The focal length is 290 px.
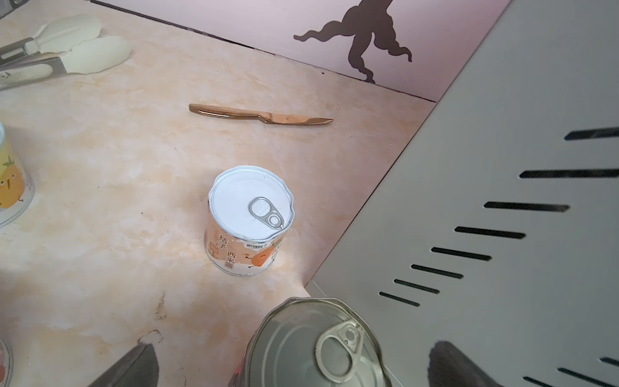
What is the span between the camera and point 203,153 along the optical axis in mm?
339

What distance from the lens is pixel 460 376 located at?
0.268 feet

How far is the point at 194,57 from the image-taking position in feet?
1.490

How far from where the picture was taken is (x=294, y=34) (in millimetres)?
568

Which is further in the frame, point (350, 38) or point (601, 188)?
point (350, 38)

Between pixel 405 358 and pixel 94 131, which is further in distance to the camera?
pixel 94 131

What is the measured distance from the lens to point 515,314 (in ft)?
0.506

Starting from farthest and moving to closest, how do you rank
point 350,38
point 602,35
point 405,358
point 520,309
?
point 350,38
point 405,358
point 520,309
point 602,35

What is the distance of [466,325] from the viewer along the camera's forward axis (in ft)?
0.578

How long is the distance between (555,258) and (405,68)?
1.933 ft

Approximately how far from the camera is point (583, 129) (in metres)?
0.111

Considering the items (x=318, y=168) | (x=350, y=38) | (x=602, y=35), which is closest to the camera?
(x=602, y=35)

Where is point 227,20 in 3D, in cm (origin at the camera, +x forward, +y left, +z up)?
(53.4, 15.5, 30.3)

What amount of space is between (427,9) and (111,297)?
2.149ft

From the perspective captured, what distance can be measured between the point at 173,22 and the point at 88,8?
0.132 m

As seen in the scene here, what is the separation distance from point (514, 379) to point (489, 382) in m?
0.126

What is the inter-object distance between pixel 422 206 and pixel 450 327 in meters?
0.077

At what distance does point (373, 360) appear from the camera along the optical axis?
152mm

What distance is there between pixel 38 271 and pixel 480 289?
0.306 meters

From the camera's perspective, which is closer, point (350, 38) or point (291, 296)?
point (291, 296)

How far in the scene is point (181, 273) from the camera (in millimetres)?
248

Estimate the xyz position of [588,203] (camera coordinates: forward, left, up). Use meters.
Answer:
(0.119, -0.106, -0.004)

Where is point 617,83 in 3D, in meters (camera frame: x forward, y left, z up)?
(0.102, -0.100, 0.033)
